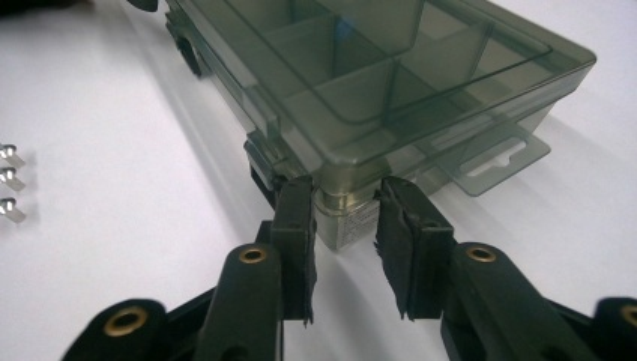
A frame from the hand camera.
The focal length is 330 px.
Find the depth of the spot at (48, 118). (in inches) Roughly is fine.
About 7 in
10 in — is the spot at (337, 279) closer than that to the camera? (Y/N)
Y
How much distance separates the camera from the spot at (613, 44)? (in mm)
About 223 mm
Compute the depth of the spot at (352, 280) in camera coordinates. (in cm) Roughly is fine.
About 13 cm
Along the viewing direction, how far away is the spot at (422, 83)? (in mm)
About 112 mm
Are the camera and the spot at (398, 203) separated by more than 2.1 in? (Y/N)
Y
